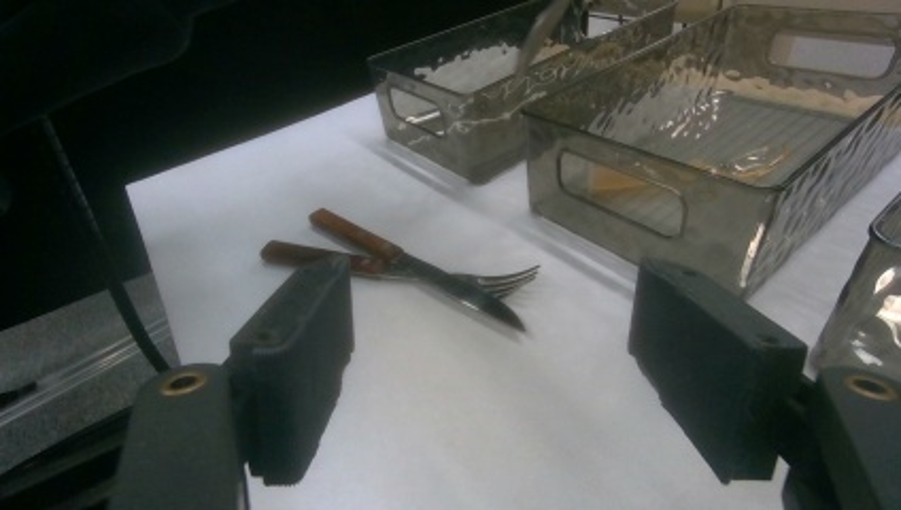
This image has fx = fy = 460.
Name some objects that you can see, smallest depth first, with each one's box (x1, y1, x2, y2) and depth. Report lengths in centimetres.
1. clear glass cup: [812, 193, 901, 380]; 18.1 cm
2. metal utensil: [310, 208, 525, 332]; 27.3 cm
3. metal utensil: [261, 240, 540, 298]; 33.1 cm
4. knife with wooden handle: [261, 240, 393, 276]; 33.1 cm
5. clear gray plastic bin: [368, 0, 676, 183]; 33.6 cm
6. clear gray plastic bin: [525, 6, 901, 295]; 36.1 cm

